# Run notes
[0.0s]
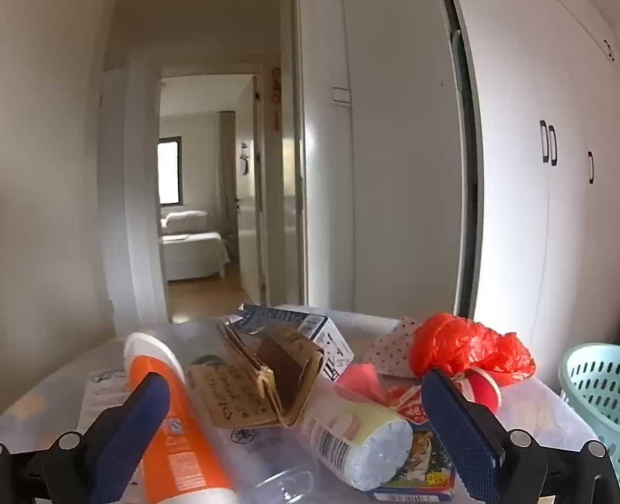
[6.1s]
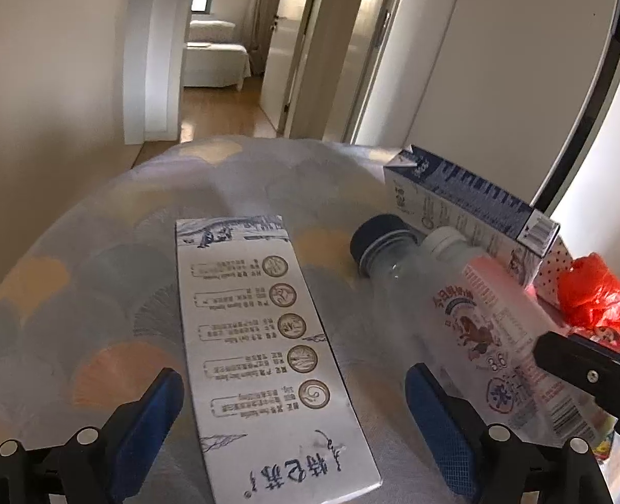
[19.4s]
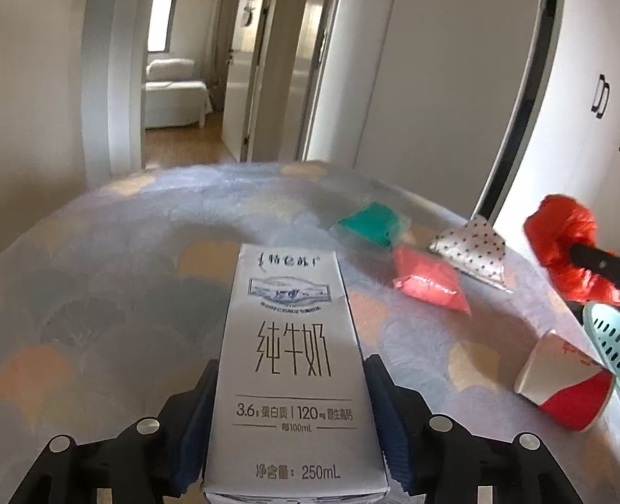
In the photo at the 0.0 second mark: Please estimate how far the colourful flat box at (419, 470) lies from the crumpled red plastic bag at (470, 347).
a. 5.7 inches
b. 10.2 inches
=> a
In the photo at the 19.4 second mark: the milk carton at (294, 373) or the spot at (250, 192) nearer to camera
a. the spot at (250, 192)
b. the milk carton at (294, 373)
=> b
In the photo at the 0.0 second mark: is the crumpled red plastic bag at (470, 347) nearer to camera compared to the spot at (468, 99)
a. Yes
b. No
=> a
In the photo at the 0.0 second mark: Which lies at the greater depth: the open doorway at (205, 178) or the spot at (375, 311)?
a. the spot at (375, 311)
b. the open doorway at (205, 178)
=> b
